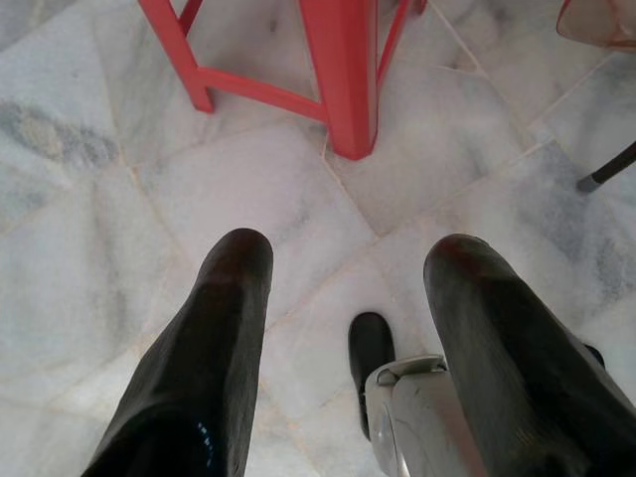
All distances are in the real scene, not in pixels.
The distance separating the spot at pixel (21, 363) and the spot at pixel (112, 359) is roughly 17 cm.
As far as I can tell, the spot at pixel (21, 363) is 70 cm from the camera.
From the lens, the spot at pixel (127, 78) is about 75 cm away.
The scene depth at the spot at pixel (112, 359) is 68 cm.
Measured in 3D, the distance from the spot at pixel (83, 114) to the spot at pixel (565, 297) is 90 cm.
